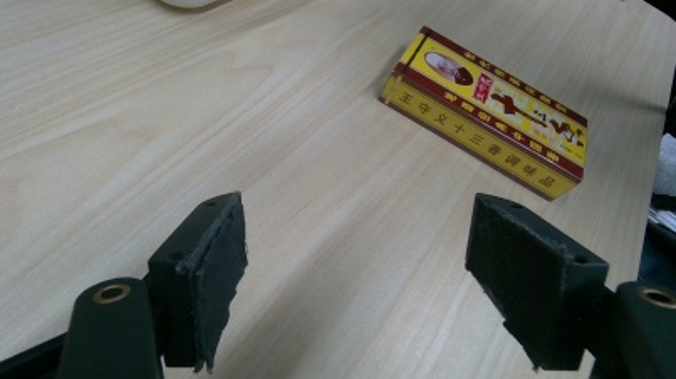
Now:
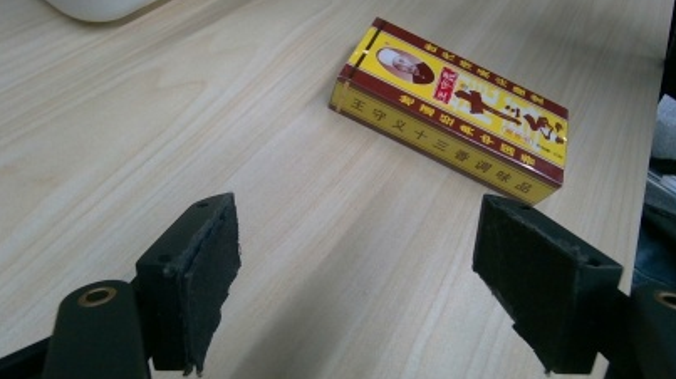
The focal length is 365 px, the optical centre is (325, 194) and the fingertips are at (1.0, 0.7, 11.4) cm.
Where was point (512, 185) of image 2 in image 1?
[536, 179]
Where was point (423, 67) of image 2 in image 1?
[464, 72]
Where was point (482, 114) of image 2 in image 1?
[513, 115]
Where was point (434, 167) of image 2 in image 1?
[468, 160]
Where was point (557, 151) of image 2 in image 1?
[578, 152]
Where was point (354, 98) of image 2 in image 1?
[404, 91]
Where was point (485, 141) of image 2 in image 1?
[516, 137]
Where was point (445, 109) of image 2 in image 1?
[482, 108]
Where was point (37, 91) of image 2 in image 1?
[133, 60]
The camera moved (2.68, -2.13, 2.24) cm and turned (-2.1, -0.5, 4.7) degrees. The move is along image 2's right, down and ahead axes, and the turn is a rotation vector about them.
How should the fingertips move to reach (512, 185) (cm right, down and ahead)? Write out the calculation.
Match in image 1: (536, 179)
Lens distortion: small
Without the rotation = (536, 179) rotated by (2.1, 0.5, -4.7) degrees = (538, 148)
Disparity in y = 148 - 185 = -37 px
Pixels from centre = 148 - 194 = -46 px
Depth = (focal length * move down - pixels from centre * move ahead) / disparity = (365 * (-2.13) - (-46) * 2.24) / (-37) = (-777.45 - (-103.04)) / (-37) = -674.41 / (-37) = 18.2 cm
Right of the camera = (x - centre x) * depth / focal length = (512 - 325) * 18.2 / 365 = 9.3 cm
Down from the camera = (y - centre y) * depth / focal length = (185 - 194) * 18.2 / 365 = -0.4 cm
Offset = (right, down, depth) - fingertips = (9.3, -0.4, 18.2) - (1.0, 0.7, 11.4) = (8.3, -1.1, 6.8) cm
Between the fingers? no
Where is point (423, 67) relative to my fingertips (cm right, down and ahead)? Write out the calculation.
Match in image 1: (464, 72)
Lens distortion: small
Without the rotation = (464, 72) rotated by (2.1, 0.5, -4.7) degrees = (458, 45)
Disparity in x = 458 - 423 = 35 px
Pixels from centre = 458 - 325 = 133 px
Depth = (focal length * move right - pixels from centre * move ahead) / disparity = (365 * 2.68 - 133 * 2.24) / 35 = (978.2 - 297.92) / 35 = 680.28 / 35 = 19.4 cm
Right of the camera = (x - centre x) * depth / focal length = (423 - 325) * 19.4 / 365 = 5.2 cm
Down from the camera = (y - centre y) * depth / focal length = (67 - 194) * 19.4 / 365 = -6.8 cm
Offset = (right, down, depth) - fingertips = (5.2, -6.8, 19.4) - (1.0, 0.7, 11.4) = (4.2, -7.5, 8.0) cm
Between the fingers? no
